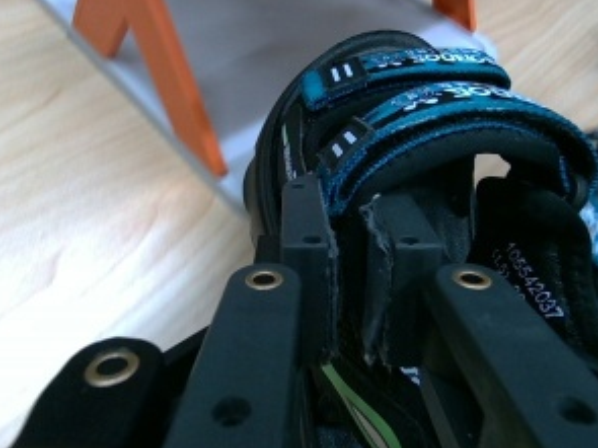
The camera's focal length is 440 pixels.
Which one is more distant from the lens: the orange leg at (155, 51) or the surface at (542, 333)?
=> The orange leg at (155, 51), I'd say.
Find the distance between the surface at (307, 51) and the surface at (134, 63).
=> Roughly 11.1 centimetres.
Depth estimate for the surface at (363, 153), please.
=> 10.3 centimetres from the camera.
